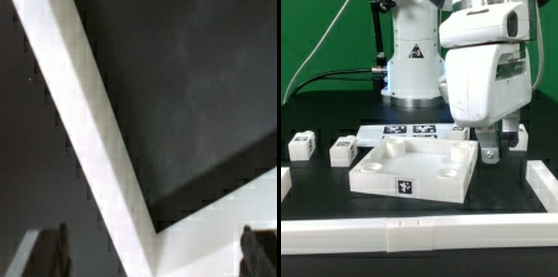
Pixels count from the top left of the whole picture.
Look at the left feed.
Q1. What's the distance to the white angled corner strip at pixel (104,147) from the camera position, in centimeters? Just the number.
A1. 14.6

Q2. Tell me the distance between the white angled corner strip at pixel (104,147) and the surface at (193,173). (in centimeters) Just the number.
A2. 7.5

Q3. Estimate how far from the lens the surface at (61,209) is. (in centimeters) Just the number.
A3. 20.1

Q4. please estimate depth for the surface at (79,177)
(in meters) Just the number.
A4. 0.188

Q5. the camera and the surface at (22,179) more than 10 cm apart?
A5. yes

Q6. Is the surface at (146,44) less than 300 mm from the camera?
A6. yes

